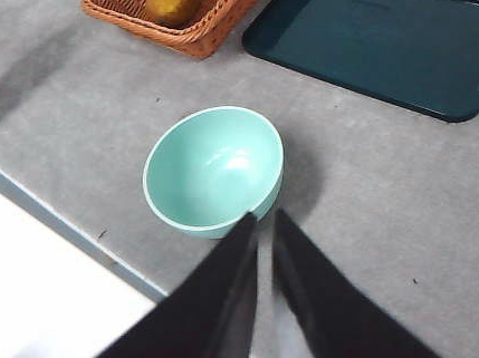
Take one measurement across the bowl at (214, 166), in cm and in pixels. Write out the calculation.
True size ≈ 11.6 cm
Opposite edges: (148, 203), (280, 139)
Apparent size = √((280 − 148)² + (203 − 139)²) = 147 px
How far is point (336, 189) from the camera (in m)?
0.437
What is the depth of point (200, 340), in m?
0.071
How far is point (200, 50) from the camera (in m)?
0.557
